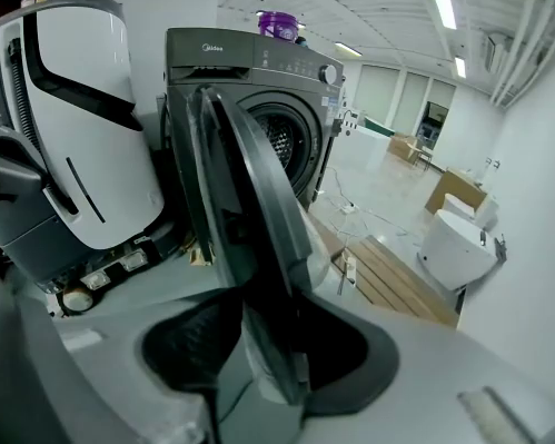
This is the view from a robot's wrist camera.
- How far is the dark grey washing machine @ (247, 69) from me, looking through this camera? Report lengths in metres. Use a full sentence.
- The photo places the dark grey washing machine @ (247, 69) at a depth of 0.314m.
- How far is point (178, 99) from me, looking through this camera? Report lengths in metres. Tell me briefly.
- The photo places point (178, 99) at a depth of 0.289m.
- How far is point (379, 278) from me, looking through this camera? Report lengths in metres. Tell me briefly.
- The photo places point (379, 278) at a depth of 0.931m.
